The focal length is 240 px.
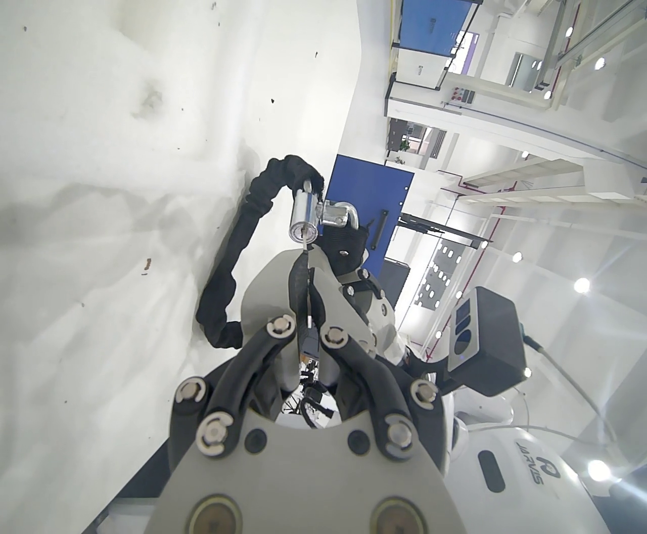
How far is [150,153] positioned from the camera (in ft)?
0.30

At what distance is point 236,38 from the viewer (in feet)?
0.36

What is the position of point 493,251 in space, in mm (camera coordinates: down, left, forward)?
(-492, -4687, 6011)

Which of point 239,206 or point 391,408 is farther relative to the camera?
point 239,206

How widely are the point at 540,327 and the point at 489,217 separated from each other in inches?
146.07

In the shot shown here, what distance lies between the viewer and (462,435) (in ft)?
0.88

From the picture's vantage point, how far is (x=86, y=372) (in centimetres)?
13.6

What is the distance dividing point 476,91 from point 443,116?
2.276ft

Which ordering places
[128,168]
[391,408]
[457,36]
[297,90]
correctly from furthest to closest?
[457,36] > [297,90] > [128,168] > [391,408]

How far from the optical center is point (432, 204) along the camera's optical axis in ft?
22.30

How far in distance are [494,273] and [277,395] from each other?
717.1 cm

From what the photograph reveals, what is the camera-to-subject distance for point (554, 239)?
4.33m

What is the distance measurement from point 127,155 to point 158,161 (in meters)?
0.01

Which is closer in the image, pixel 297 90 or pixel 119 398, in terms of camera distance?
pixel 119 398

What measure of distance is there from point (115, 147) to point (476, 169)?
796.0cm

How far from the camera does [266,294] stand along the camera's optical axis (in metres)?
0.11

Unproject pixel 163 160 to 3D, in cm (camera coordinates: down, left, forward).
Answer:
(-4.6, 6.1, 9.9)

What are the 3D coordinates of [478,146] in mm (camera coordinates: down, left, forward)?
(-3083, -4217, 5791)

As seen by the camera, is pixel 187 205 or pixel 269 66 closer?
pixel 187 205

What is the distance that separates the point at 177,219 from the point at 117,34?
0.11 meters

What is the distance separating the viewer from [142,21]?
3.04 inches

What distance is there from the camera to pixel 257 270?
1.151 feet

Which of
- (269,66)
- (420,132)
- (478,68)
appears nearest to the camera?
(269,66)
